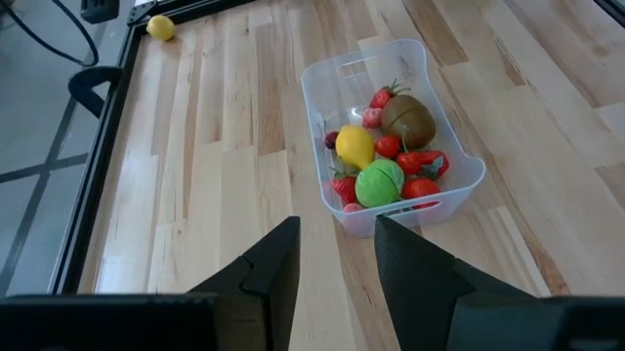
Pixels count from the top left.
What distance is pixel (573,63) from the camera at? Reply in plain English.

I'd say 14.9 in.

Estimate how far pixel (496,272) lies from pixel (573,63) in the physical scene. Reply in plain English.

11.1 in

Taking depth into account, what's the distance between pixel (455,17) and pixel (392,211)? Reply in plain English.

I'd say 13.6 in.

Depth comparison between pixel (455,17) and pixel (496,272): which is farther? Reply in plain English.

Pixel (455,17) is further away.

